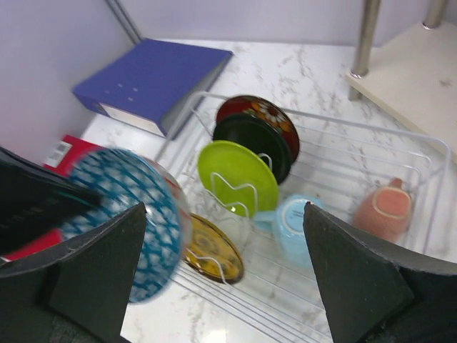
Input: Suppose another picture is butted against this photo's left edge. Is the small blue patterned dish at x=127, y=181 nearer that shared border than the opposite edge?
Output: Yes
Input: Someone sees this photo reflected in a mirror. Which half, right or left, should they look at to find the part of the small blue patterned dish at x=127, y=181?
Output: Right
